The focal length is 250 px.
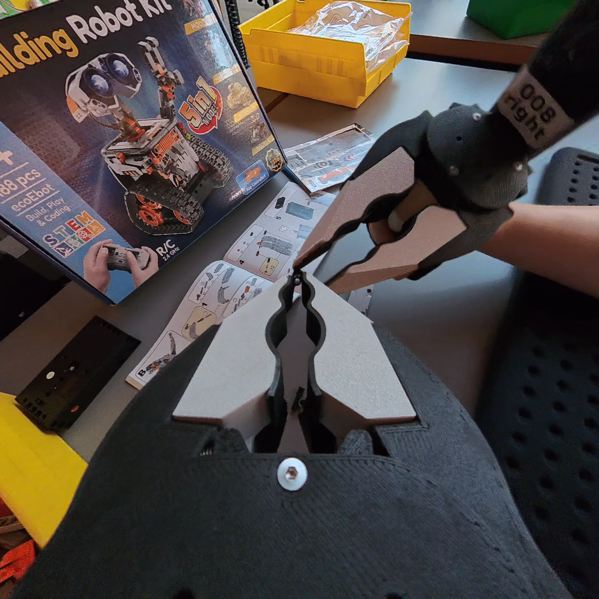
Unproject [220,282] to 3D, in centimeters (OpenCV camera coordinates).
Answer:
(-9.7, -2.1, 31.0)

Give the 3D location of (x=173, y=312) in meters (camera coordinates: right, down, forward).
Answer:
(-0.158, 0.016, 0.316)

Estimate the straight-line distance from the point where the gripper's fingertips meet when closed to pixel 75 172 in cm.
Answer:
26.3

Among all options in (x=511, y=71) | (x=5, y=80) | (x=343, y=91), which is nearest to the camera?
(x=5, y=80)

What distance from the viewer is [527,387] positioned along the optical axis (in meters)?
0.227

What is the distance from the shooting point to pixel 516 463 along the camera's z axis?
0.660 feet

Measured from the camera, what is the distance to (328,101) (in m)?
0.530

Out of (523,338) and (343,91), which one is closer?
(523,338)

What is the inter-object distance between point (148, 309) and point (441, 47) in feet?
2.920

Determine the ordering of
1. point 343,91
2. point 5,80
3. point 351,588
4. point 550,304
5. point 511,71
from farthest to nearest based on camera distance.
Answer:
1. point 511,71
2. point 343,91
3. point 550,304
4. point 5,80
5. point 351,588

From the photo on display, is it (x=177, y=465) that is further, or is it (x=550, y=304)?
(x=550, y=304)

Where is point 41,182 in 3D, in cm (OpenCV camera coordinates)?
(-24.0, -10.8, 23.4)

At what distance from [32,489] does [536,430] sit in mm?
376

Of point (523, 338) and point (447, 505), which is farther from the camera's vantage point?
point (523, 338)

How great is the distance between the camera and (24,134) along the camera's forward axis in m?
0.221

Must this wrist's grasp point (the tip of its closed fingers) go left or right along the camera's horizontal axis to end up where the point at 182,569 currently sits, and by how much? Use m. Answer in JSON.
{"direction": "left", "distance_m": 0.018}

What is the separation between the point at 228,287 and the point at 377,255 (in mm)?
206

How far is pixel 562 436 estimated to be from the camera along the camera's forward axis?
0.681 feet

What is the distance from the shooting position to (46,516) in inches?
5.98

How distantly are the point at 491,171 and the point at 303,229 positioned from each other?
237mm

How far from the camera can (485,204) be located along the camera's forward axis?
0.506 ft

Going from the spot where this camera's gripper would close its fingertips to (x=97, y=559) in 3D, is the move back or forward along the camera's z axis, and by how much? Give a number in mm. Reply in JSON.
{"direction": "back", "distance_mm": 112}

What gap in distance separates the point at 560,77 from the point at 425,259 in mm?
99

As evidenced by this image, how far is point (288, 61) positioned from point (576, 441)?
71.4 cm

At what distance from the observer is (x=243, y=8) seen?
107.78 inches

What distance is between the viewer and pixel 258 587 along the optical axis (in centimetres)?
3.8

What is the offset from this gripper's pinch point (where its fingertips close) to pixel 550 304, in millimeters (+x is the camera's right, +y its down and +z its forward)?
(264, 19, 110)
